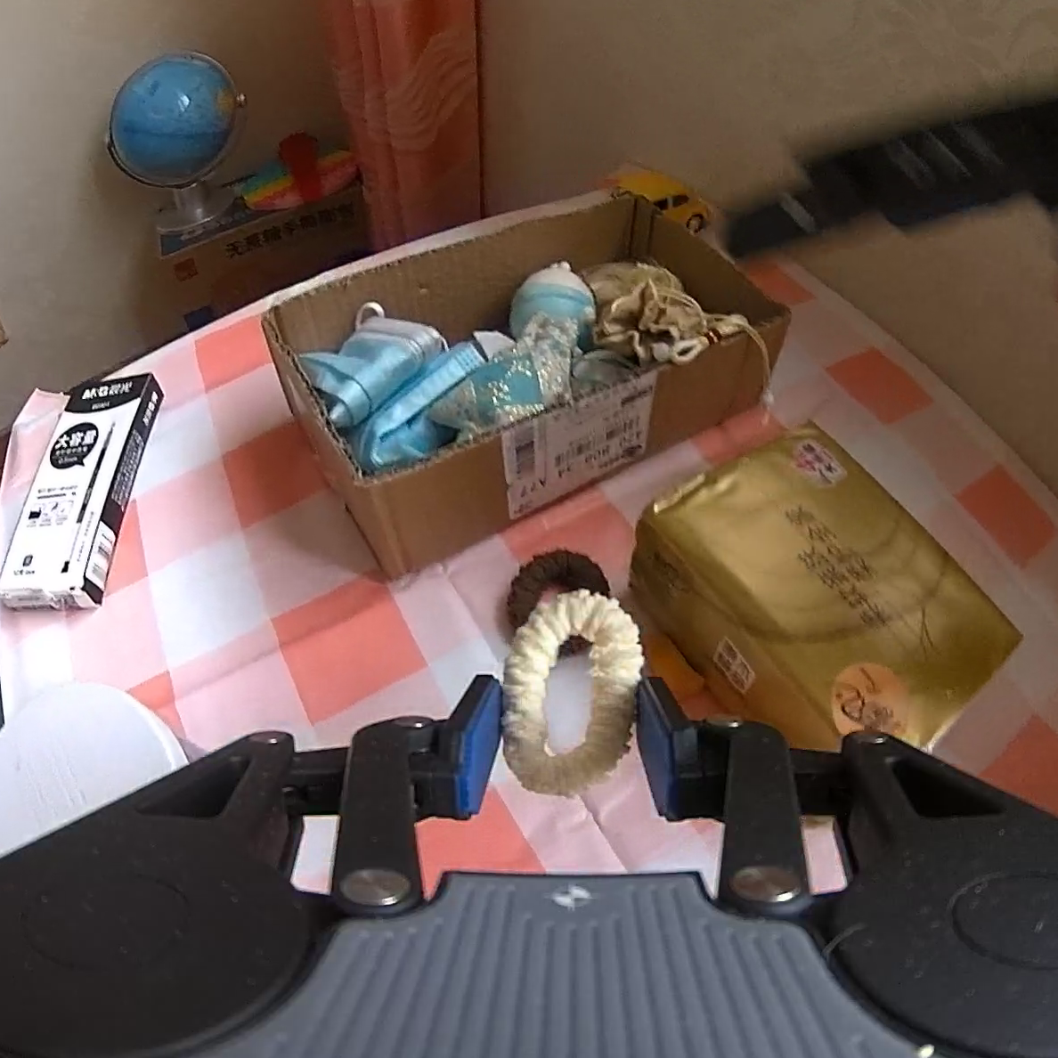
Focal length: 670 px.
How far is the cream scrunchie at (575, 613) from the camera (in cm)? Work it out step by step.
Physical size ≈ 4.7 cm
Edges: (550, 795), (587, 591)
Apparent size = √((587 − 550)² + (795 − 591)²) = 207 px
Depth = focal length × physical size / apparent size = 670 × 4.7 / 207 = 15.2 cm
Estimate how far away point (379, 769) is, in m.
0.084
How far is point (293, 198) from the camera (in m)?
0.842
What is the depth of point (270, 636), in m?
0.267
